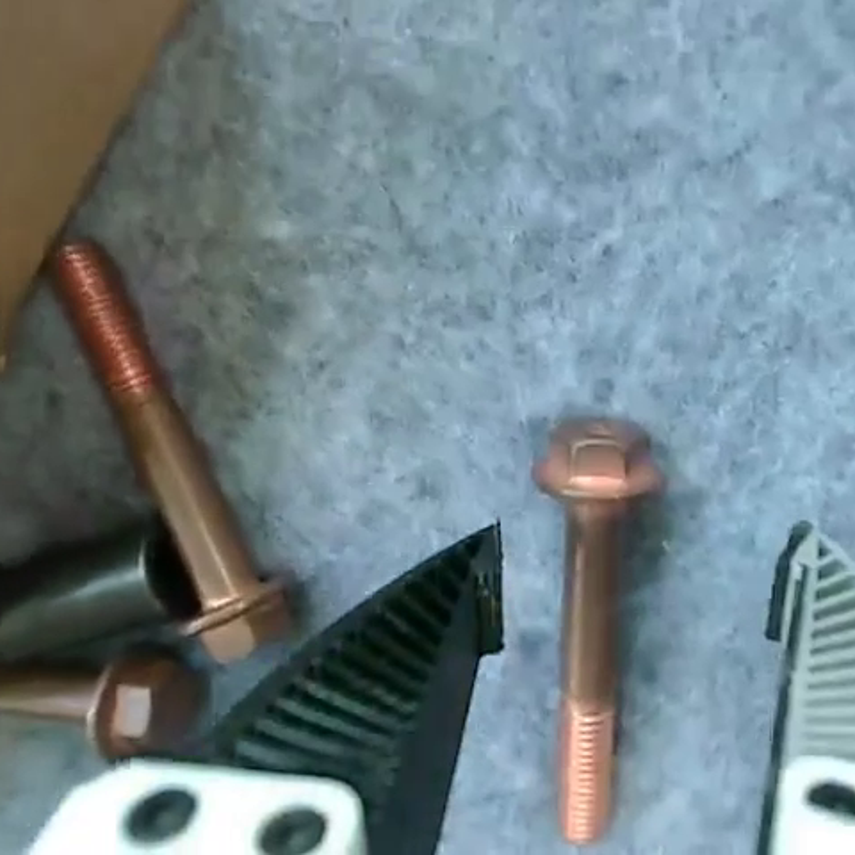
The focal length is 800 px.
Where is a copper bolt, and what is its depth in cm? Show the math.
Pixel: (241, 606)
Edges: (52, 254), (254, 649)
Size in the image = √((254 - 52)² + (649 - 254)²) = 444 px
Real size ≈ 7.0 cm
Distance = focal length × real size / size in the image = 800 × 7.0 / 444 = 12.6 cm
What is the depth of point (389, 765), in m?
0.081
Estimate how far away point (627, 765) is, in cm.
14.0
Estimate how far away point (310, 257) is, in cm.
12.3
